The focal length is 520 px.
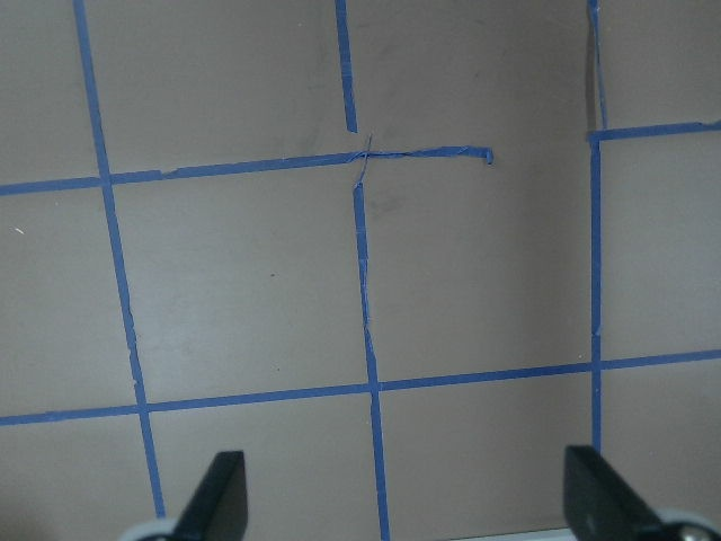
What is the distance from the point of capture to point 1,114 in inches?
19.49

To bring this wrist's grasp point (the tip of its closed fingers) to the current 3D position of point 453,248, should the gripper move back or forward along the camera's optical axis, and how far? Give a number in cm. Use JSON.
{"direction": "forward", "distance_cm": 36.9}

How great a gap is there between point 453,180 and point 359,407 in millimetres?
255

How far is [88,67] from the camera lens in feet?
1.61

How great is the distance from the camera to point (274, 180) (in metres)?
0.51

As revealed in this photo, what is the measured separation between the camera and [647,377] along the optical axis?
1.834 ft

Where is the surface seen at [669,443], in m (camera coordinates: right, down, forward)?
(0.339, 0.189, 0.574)

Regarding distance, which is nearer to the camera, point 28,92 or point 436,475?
point 28,92

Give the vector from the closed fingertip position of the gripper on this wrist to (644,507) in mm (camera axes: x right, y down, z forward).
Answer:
(49, -7, -48)

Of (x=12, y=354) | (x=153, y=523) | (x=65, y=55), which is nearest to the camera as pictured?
(x=65, y=55)

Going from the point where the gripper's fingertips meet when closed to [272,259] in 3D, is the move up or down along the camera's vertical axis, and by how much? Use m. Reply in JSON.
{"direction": "up", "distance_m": 0.071}

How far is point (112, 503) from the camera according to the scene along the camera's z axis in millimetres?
570

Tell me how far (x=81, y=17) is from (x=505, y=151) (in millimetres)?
419

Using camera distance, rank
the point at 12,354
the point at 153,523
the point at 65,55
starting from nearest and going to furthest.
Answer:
the point at 65,55 < the point at 12,354 < the point at 153,523

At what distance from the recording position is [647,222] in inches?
20.84

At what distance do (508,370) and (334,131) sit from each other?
0.30m

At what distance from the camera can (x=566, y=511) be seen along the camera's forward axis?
0.15 metres

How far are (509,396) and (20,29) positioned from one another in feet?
1.97

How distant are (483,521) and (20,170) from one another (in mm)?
606

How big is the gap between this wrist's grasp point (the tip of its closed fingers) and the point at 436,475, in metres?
0.45

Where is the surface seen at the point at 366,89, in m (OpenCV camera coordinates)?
(0.005, -0.175, 0.500)

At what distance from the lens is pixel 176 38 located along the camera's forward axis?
48.7cm

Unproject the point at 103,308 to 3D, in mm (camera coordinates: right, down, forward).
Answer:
(-263, 36, 531)

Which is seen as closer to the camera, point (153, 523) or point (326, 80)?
point (326, 80)

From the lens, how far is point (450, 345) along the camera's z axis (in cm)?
54.8

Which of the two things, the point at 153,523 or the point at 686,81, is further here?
the point at 153,523

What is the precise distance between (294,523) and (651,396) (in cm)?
41.5
